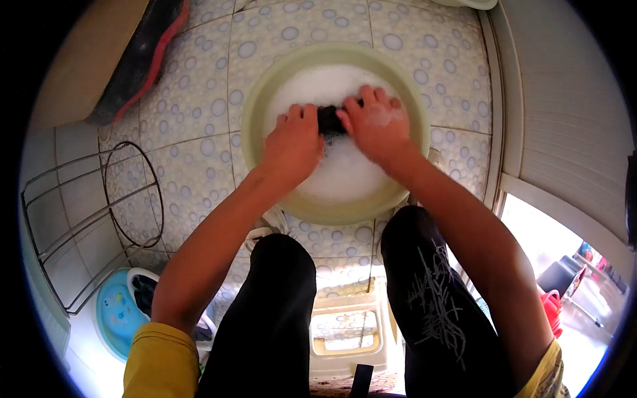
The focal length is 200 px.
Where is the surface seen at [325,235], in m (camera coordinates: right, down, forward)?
(-0.011, 0.072, 0.452)

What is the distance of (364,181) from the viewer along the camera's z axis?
343 millimetres

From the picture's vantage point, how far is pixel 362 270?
1.594 ft

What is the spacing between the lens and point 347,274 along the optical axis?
48.9cm

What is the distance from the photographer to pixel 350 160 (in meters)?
0.351

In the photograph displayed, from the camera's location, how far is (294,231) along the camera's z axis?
445 millimetres

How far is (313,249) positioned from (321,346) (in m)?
0.387

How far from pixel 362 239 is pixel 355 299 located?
0.477 ft

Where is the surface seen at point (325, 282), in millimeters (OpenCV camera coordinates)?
(-14, 208, 505)

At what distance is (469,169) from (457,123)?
0.116m

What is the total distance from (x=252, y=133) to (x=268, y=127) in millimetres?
32

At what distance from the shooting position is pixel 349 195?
347 mm

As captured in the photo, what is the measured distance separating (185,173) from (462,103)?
665mm

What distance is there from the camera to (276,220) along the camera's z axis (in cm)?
39.7

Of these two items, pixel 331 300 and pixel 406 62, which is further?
pixel 331 300

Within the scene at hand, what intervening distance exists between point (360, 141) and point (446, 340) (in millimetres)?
285

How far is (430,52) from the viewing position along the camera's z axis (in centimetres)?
31.2

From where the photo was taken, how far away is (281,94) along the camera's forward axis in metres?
0.292

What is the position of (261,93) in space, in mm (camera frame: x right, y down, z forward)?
(-106, -169, 269)
